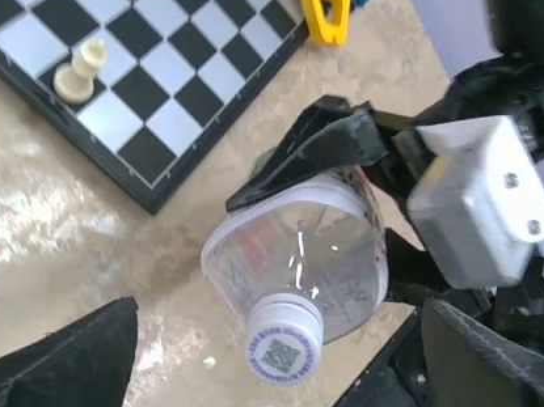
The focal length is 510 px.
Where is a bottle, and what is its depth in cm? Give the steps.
Position in the image: (295, 262)
Endpoints: (233, 312), (385, 243)
Apparent size = sqrt((385 - 233)^2 + (312 - 243)^2) = 167 px
Physical size ≈ 7.8 cm
Depth = focal length * physical size / apparent size = 510 * 7.8 / 167 = 23.8 cm
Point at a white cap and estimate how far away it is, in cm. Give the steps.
Position in the image: (285, 338)
Endpoints: (285, 293), (285, 384)
Apparent size = 384 - 293 = 91 px
Physical size ≈ 3.4 cm
Depth = focal length * physical size / apparent size = 510 * 3.4 / 91 = 19.1 cm
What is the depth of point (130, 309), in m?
0.142
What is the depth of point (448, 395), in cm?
12.0
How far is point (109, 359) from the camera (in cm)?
12.5
